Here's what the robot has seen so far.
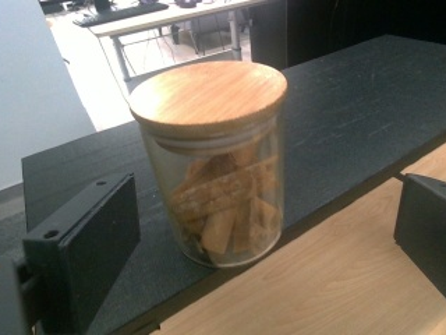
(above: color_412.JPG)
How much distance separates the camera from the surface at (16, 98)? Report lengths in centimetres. 139.5
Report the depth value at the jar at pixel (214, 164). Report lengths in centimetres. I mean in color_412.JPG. 11.7
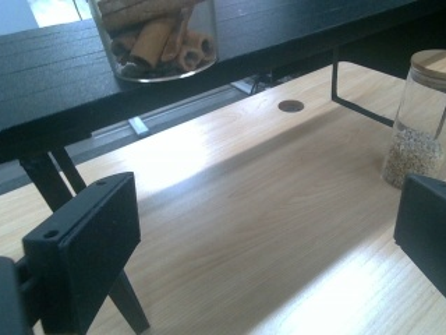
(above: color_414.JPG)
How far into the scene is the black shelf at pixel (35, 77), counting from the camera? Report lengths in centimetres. 18.4
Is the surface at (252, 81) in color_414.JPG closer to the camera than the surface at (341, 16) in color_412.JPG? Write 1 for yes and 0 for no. 0
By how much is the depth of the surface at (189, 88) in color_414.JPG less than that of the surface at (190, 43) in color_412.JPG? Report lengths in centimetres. 299.6
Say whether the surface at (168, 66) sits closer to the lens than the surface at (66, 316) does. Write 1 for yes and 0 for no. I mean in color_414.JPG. 0
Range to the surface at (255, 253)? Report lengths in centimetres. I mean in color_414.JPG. 32.6
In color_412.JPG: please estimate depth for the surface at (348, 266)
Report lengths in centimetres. 38.3
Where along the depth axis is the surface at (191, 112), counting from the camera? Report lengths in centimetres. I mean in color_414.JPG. 195.2
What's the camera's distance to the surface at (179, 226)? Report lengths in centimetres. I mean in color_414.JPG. 36.7
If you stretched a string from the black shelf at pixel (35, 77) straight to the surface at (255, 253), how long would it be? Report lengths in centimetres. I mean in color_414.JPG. 25.0
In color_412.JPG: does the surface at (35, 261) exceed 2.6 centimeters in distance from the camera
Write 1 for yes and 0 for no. 1
